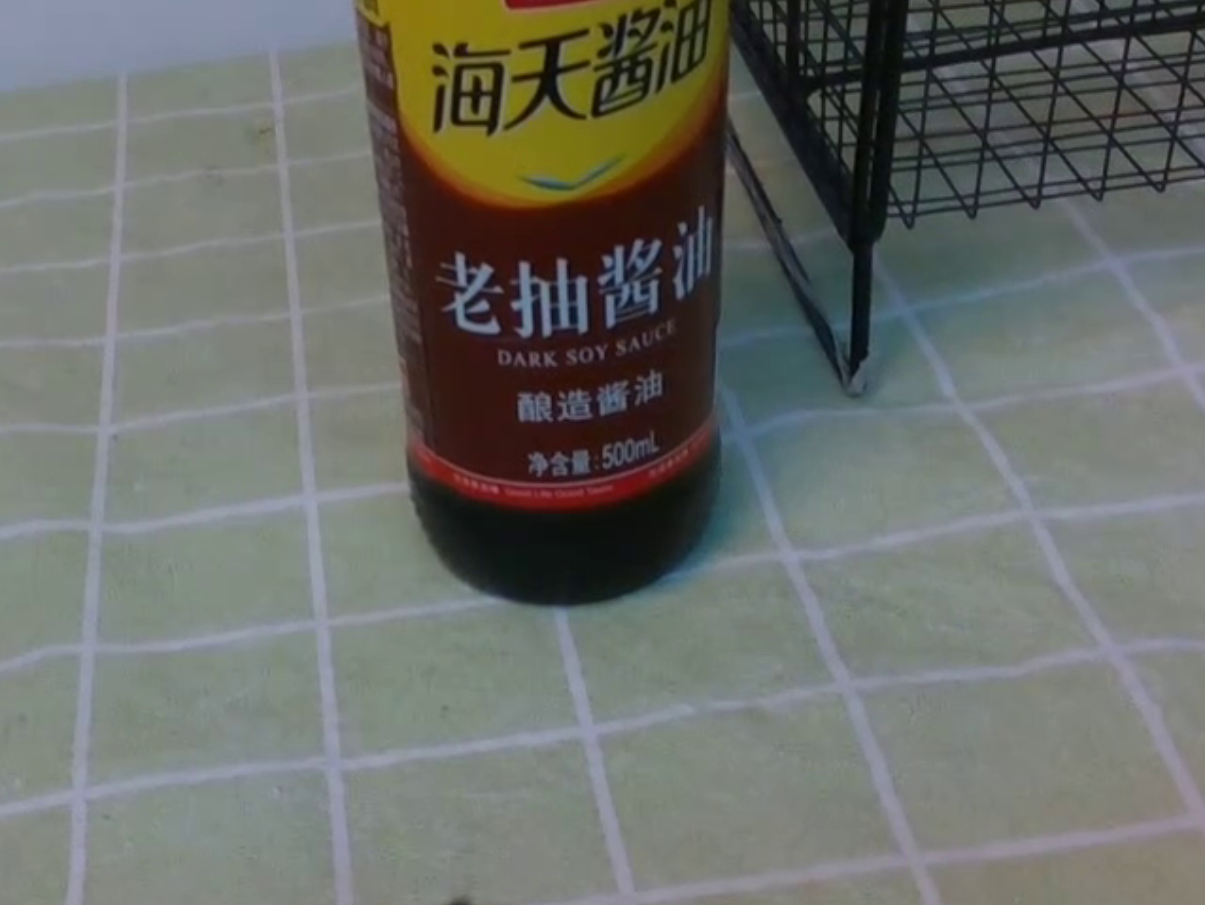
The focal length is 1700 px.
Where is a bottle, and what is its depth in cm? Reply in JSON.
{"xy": [541, 10], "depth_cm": 25.6}
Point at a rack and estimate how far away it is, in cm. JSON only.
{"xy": [884, 19], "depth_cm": 32.5}
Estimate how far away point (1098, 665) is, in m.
0.31
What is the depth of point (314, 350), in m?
0.42
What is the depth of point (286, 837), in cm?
30.5
